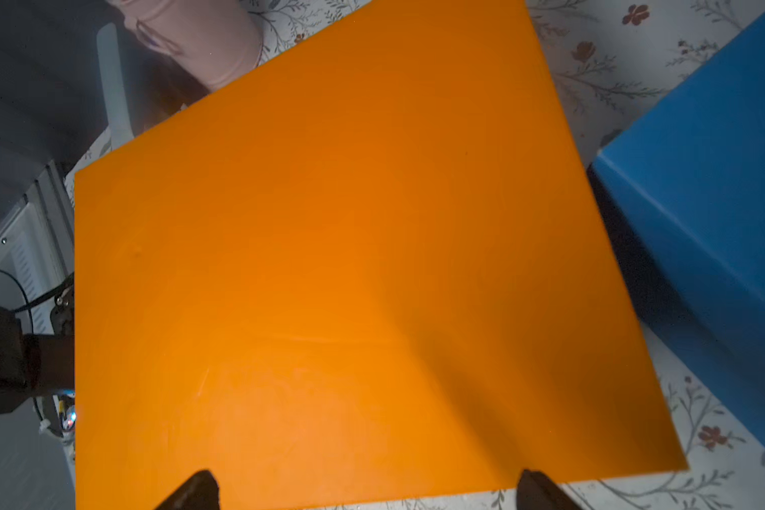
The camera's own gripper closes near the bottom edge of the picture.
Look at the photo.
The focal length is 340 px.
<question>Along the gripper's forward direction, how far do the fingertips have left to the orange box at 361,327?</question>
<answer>3.5 inches</answer>
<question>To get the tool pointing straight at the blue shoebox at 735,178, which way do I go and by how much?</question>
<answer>5.4 inches right and 2.7 inches up</answer>
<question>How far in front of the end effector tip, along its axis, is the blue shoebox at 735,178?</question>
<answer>2.9 inches</answer>
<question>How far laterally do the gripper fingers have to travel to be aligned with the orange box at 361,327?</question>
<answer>0.3 inches left</answer>
